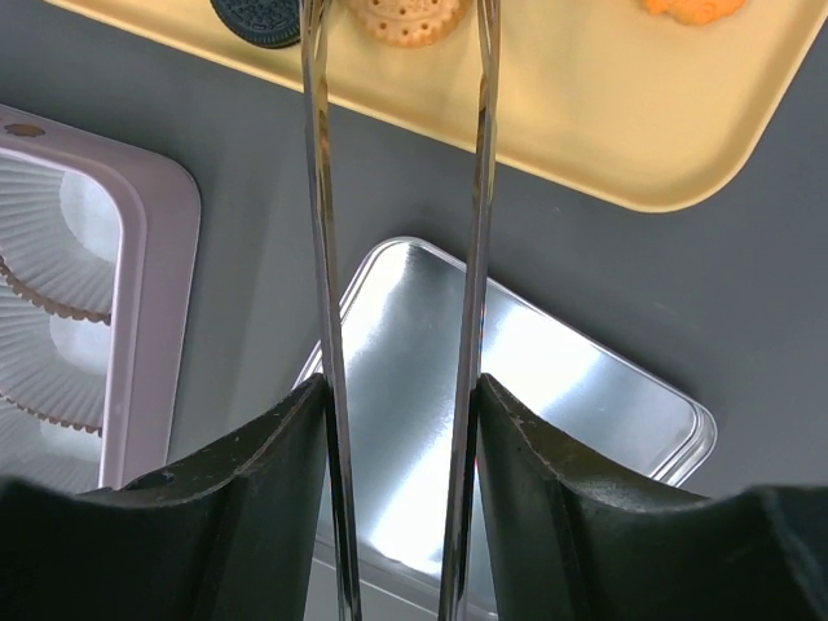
To end up at the black cookie at x=263, y=22, should the yellow tray at x=634, y=109 be nudged left or right?
Left
Would the fingertips undershoot the level of the black cookie at x=263, y=22 were the gripper moved 20 centimetres forward along its axis? (yes/no)
No
Would 6.5 centimetres of travel straight ahead put the fingertips further forward than the orange cookie at x=397, y=22? (yes/no)
No
From the camera's view, to reach the black cookie at x=263, y=22, which way must the orange cookie at x=397, y=22 travel horizontally?
Left
